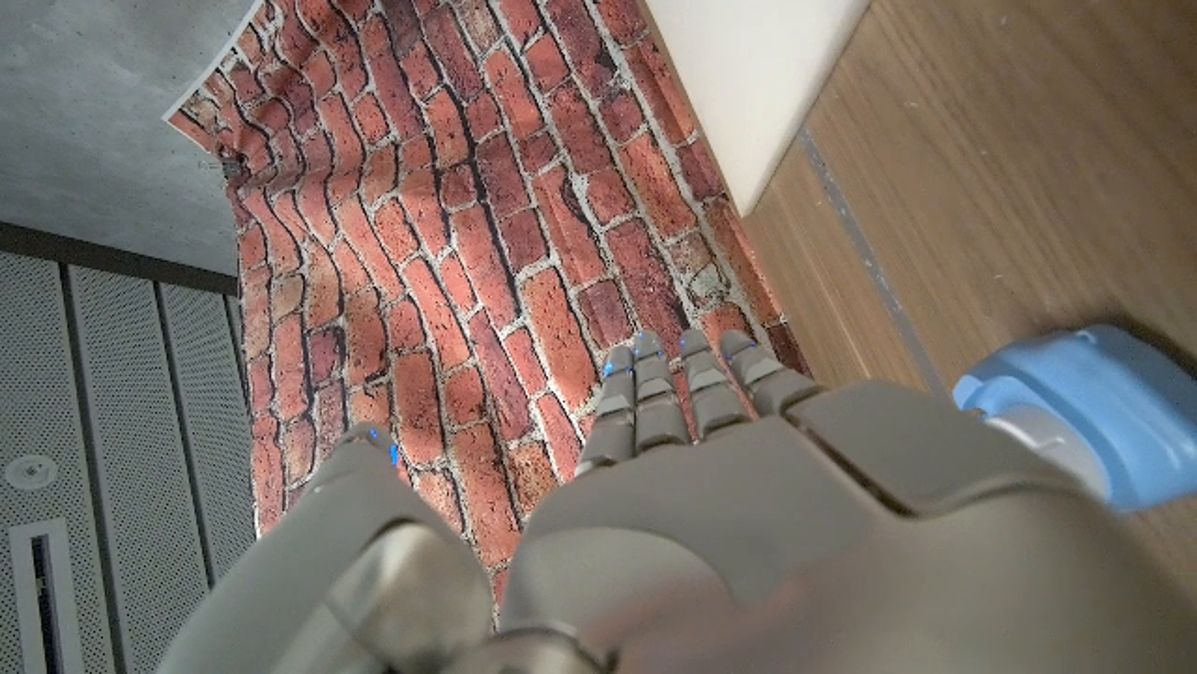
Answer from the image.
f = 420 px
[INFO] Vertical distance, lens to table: 14.4 cm
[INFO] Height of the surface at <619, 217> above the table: 14.6 cm
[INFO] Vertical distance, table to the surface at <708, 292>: 7.8 cm
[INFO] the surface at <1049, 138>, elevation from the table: 0.0 cm
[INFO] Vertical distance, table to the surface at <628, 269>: 16.1 cm
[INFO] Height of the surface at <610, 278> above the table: 19.0 cm
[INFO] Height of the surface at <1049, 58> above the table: 0.0 cm
